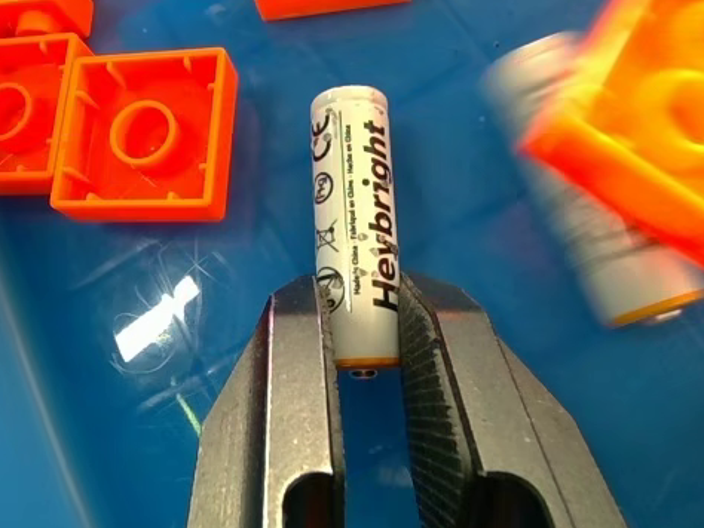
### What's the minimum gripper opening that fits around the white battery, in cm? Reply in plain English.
It measures about 1.4 cm.

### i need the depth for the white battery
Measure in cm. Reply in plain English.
About 10.3 cm from the camera.

